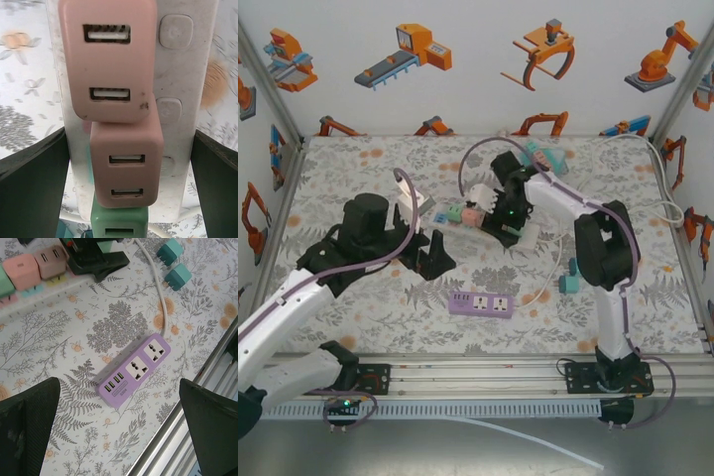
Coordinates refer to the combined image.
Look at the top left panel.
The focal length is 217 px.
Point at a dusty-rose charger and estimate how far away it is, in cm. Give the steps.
Location: (126, 160)
Opposite edges: (91, 158), (163, 149)
Size in the image = √((163 - 91)² + (158 - 149)²) = 73 px
Real size ≈ 3.0 cm
Distance = focal length × real size / size in the image = 217 × 3.0 / 73 = 8.9 cm
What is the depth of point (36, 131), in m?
0.18
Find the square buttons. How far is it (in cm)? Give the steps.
Location: (175, 31)
Opposite edges: (175, 14), (175, 49)
Size in the image = 49 - 14 = 35 px
Real size ≈ 1.5 cm
Distance = focal length × real size / size in the image = 217 × 1.5 / 35 = 9.3 cm
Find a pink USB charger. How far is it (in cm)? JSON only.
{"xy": [108, 50], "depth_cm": 6.8}
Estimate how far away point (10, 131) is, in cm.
18.4
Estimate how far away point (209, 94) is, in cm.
16.5
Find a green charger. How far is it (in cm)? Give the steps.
Location: (119, 226)
Opposite edges: (91, 216), (147, 216)
Size in the image = 147 - 91 = 56 px
Real size ≈ 2.8 cm
Distance = focal length × real size / size in the image = 217 × 2.8 / 56 = 10.8 cm
